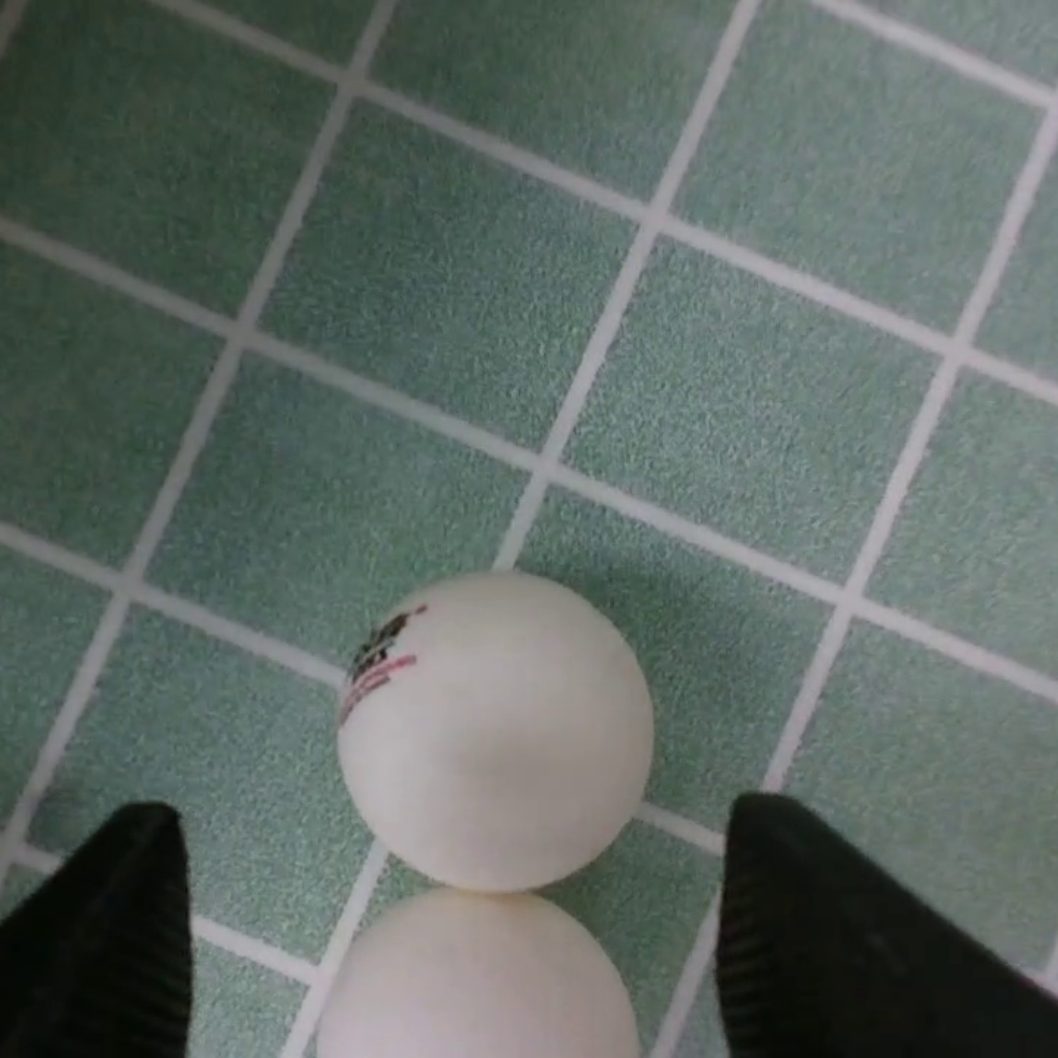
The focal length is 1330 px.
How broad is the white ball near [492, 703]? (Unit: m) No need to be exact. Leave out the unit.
0.04
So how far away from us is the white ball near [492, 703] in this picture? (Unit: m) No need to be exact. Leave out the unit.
0.16
